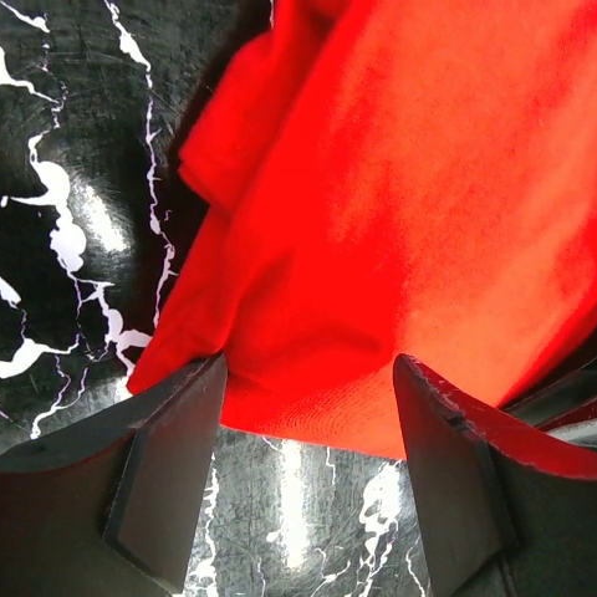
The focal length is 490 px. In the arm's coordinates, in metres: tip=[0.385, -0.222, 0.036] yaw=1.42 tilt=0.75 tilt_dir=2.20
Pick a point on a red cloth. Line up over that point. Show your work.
Red cloth: at (435, 180)
Spot straight below the gripper: (301, 362)
Gap right in the image ≈ 0.052 m
Gap up in the image ≈ 0.052 m
Image right, in the arm's axes = (cos(yaw), sin(yaw)) = (cos(1.42), sin(1.42)) = (0.150, 0.989)
Image up, in the arm's axes = (-sin(yaw), cos(yaw)) = (-0.989, 0.150)
Move = gap right × image right + gap up × image up = 0.052 × (0.150, 0.989) + 0.052 × (-0.989, 0.150) = (-0.044, 0.059) m
New position = tip + move = (0.385, -0.222) + (-0.044, 0.059) = (0.341, -0.163) m
Distance to move = √((-0.044)² + 0.059²) = 0.074 m
Lined up to begin with (within 0.02 m)? 0.074 ≥ 0.02, so no
